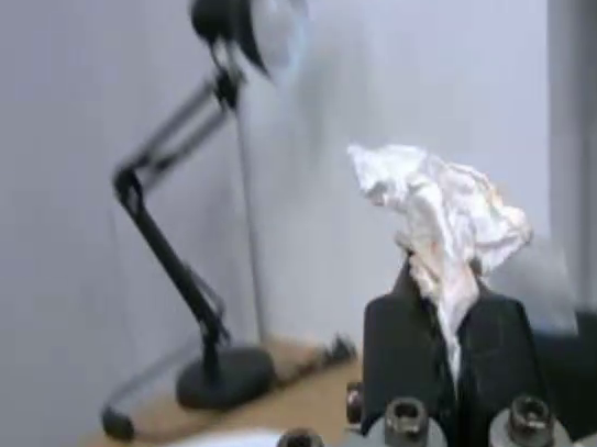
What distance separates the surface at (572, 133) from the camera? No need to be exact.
70 centimeters
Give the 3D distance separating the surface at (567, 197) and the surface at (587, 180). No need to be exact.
10 centimeters
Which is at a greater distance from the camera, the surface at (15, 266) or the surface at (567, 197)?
The surface at (15, 266)
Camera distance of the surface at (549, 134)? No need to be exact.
63 centimeters
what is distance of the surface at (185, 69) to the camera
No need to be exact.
101 centimeters
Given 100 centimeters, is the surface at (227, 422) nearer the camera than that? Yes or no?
Yes
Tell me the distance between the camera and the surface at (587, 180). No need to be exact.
76 centimeters
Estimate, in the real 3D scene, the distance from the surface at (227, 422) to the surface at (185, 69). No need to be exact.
50 centimeters
